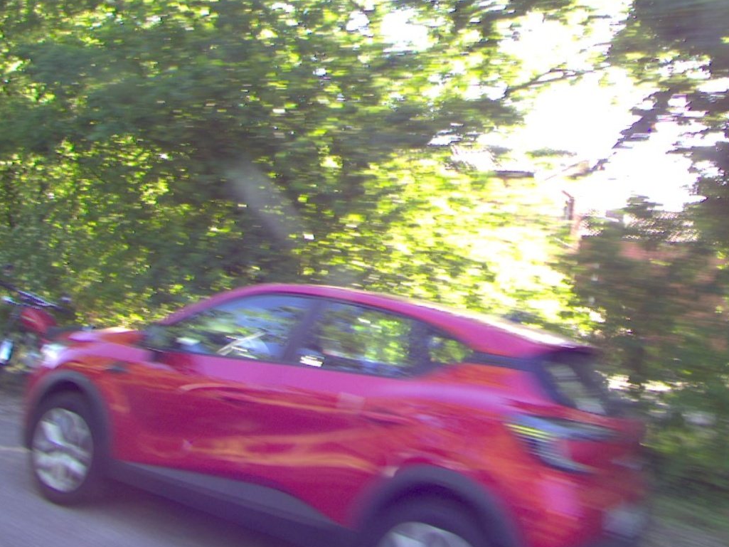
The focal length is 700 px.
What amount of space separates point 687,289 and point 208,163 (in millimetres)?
5598

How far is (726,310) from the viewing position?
237 inches

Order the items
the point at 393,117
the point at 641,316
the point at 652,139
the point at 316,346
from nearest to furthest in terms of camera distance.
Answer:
the point at 316,346, the point at 652,139, the point at 641,316, the point at 393,117

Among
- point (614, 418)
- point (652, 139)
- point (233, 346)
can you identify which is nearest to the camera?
point (614, 418)

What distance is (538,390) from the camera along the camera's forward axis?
313 cm

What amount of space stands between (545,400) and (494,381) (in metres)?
0.26

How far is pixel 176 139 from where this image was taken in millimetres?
8307

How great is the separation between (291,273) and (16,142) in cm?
544

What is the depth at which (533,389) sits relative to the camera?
3.15m

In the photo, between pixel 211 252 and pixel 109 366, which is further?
pixel 211 252

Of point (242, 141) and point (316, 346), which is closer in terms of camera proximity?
point (316, 346)

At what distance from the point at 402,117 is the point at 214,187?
315cm

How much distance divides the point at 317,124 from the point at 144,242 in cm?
305

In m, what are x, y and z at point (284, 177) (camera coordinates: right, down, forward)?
(-0.90, -1.05, 8.16)

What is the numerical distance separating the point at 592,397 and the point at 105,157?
34.7ft

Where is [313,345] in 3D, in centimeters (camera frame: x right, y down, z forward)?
(-27, 37, 381)

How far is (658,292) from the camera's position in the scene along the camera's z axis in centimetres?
597

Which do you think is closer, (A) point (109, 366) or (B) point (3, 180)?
(A) point (109, 366)

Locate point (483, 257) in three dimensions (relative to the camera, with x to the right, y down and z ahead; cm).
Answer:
(168, -22, 976)

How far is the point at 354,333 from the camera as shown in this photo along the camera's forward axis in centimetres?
383

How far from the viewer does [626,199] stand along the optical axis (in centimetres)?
579

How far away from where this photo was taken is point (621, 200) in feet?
19.7

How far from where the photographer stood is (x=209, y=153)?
334 inches
